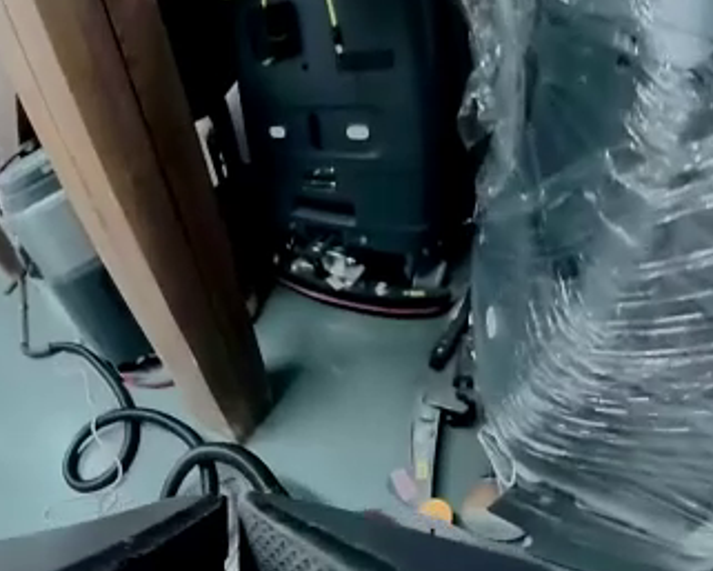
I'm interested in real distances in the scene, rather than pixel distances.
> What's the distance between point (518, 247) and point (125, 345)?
87.9cm
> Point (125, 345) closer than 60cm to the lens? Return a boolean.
False
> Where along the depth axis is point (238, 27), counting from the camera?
Approximately 74.5cm.
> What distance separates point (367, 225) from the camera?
Estimated at 99.5cm.
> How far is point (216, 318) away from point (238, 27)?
approx 76.9cm
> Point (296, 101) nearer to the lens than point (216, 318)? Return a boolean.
False
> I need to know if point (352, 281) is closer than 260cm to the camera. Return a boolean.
True
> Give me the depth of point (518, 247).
About 45.2cm from the camera.
